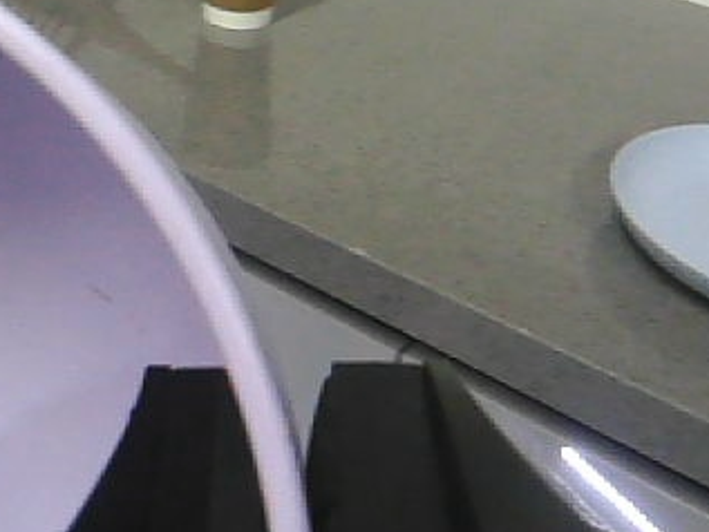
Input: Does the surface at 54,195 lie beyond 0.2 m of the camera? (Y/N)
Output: N
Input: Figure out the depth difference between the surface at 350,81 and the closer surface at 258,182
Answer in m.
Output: 0.140 m
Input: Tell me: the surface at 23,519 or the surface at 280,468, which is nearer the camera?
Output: the surface at 280,468
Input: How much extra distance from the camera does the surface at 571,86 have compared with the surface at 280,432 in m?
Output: 0.812 m
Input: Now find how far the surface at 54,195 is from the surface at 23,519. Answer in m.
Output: 0.050 m
